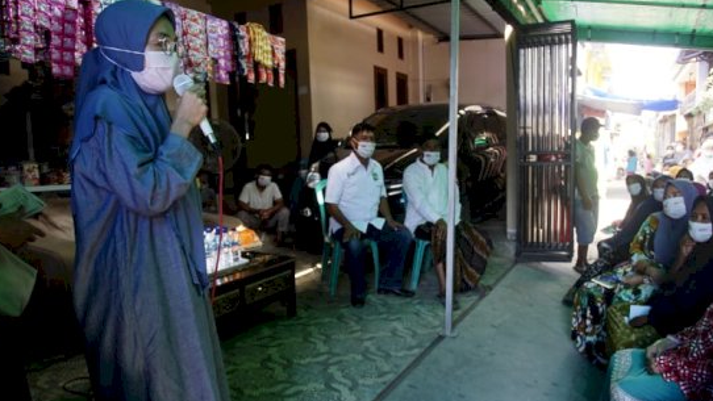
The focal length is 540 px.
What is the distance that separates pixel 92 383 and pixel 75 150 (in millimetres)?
799

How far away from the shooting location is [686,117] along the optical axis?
2475cm

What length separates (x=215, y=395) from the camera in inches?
72.7

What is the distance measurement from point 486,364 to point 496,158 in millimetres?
5539

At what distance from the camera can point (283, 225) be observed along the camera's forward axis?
7238mm

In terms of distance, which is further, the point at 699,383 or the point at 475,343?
the point at 475,343

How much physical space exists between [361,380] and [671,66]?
28783 millimetres

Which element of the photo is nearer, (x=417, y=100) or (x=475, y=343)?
(x=475, y=343)

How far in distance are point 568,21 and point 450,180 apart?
3.19 metres

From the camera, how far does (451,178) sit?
12.5 ft

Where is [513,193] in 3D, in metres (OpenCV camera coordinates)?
(2.05, -0.08, 6.99)

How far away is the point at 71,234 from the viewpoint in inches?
170

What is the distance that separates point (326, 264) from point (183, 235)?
375cm

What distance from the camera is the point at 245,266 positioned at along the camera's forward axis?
415 cm

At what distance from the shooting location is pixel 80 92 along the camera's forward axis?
6.07 ft

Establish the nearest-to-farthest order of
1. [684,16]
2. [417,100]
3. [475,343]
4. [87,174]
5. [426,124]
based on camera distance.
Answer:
1. [87,174]
2. [475,343]
3. [684,16]
4. [426,124]
5. [417,100]

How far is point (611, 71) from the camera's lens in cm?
3088

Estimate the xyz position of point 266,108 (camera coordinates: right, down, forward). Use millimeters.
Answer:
(-1727, -1766, 10630)

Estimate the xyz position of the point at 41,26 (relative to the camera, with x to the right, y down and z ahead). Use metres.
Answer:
(-2.39, -1.32, 4.29)

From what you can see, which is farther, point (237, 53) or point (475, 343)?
point (237, 53)

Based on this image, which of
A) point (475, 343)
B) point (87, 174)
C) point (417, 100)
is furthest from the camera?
point (417, 100)

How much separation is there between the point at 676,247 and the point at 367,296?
8.37ft

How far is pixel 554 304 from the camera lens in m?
4.79
